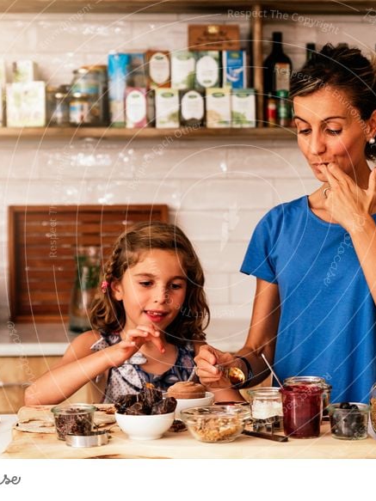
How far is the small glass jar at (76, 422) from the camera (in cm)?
95.4
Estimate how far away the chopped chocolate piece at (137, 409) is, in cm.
95.5
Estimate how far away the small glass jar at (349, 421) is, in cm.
96.8
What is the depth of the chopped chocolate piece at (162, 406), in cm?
96.6
